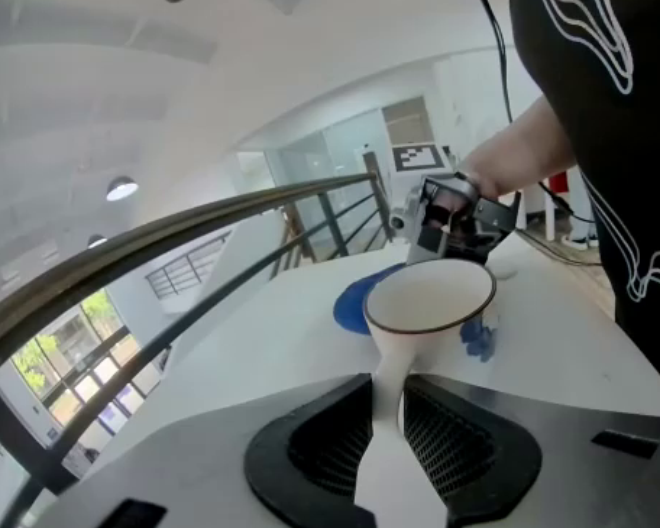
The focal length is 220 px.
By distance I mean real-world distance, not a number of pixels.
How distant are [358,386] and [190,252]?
5.816 metres

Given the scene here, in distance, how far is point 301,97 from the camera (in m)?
2.726

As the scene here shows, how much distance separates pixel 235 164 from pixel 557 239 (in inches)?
200.18

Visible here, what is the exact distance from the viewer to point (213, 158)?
363.2 centimetres

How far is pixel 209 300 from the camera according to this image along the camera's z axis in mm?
638

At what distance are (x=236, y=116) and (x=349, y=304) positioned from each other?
4.081m

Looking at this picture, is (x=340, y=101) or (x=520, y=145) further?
(x=340, y=101)

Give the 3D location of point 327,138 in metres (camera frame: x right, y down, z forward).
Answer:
(-0.148, -2.844, 4.654)

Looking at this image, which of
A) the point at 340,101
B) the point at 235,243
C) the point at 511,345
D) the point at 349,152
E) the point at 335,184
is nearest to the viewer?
the point at 511,345

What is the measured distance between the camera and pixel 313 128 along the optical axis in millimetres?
4402

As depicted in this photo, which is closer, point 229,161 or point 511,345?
point 511,345

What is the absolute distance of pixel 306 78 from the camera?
257.0cm

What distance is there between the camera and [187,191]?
412.9cm

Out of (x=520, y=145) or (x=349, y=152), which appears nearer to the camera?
(x=520, y=145)

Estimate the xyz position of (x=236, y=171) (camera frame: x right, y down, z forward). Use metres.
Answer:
(-1.852, -1.762, 4.101)

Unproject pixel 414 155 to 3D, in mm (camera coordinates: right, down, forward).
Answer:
(86, -119, 209)

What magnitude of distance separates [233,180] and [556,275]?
462.3cm

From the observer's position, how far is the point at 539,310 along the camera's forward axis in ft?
0.553

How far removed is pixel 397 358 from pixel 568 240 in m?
2.343

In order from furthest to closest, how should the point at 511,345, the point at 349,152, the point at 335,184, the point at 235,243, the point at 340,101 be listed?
the point at 349,152, the point at 340,101, the point at 235,243, the point at 335,184, the point at 511,345

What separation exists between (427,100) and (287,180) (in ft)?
12.100

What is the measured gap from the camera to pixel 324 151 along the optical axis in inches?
189.79

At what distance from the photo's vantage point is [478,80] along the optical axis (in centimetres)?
176.8
